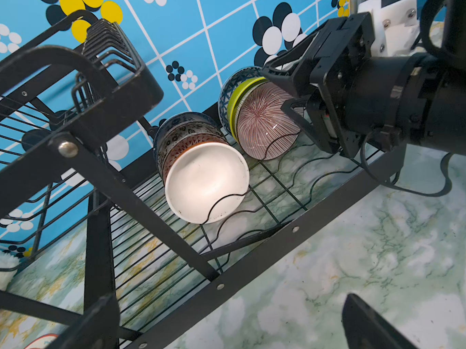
pointing line of jaws within 30 mm of the white bowl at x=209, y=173
Answer:
No.
fingertips to the dish rack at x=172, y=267 under 100 mm?
Answer:
No.
How far does the hand need to go straight ahead to be even with the white bowl? Roughly is fine. Tell me briefly.
Answer:
256 mm forward.
